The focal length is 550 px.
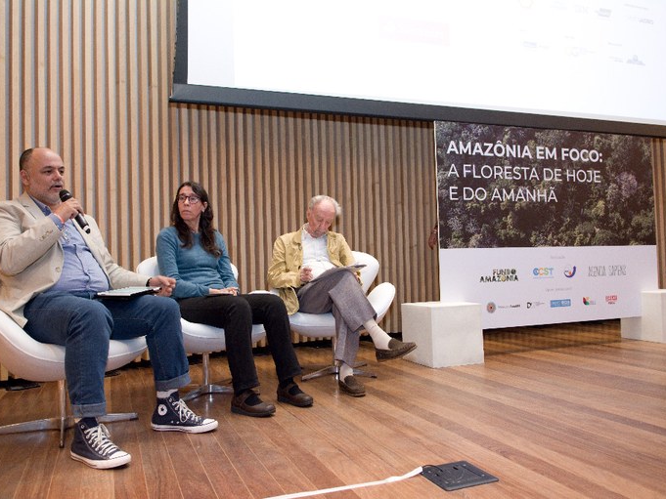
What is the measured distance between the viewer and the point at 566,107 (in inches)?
185

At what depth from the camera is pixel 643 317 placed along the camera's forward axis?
15.9ft

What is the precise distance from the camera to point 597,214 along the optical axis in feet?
15.5

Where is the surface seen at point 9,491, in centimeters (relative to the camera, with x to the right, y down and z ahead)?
(-109, 82, 181)

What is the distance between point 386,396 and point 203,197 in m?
1.52

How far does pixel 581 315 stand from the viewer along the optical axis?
460 cm

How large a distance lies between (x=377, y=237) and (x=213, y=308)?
250 centimetres

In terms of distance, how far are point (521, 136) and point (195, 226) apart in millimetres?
2805

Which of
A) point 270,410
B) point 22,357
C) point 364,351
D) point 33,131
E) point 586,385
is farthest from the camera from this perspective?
point 364,351

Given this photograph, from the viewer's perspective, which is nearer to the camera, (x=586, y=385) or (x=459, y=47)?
(x=586, y=385)

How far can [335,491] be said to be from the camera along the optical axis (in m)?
1.74

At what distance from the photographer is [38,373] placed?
2.22 m

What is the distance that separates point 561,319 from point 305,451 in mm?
3107

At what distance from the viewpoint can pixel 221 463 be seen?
6.68 ft

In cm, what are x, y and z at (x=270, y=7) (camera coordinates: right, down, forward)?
(-45, -175, 394)

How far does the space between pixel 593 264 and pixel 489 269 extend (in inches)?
41.9

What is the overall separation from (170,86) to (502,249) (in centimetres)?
290

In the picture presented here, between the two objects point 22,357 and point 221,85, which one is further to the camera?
point 221,85

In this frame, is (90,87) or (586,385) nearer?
(586,385)

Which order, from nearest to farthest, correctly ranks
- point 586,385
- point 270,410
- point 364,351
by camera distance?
point 270,410
point 586,385
point 364,351

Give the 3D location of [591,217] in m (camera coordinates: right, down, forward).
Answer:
(2.19, -0.27, 4.71)

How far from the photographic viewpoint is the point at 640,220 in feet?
16.0

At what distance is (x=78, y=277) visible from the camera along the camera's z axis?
2.47 m
